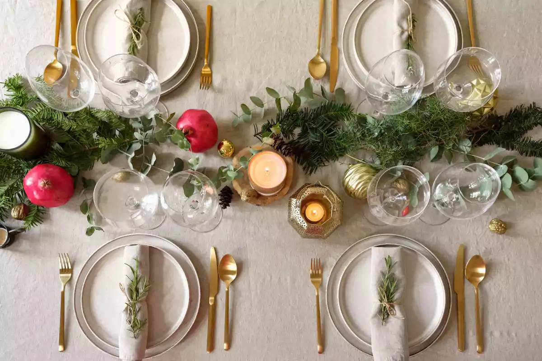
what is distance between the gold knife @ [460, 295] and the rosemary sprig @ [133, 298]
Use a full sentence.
The rosemary sprig @ [133, 298] lies at a distance from the gold knife @ [460, 295] of about 27 in.
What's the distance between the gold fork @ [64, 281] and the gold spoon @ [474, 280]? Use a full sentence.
A string stretched from the gold fork @ [64, 281] to the gold spoon @ [474, 280] would measure 35 in.
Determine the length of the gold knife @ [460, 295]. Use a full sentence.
Along its longest axis, the gold knife @ [460, 295] measures 9 in.
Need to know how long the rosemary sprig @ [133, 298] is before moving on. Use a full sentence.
The real-world length of the rosemary sprig @ [133, 298] comes to approximately 7 in.
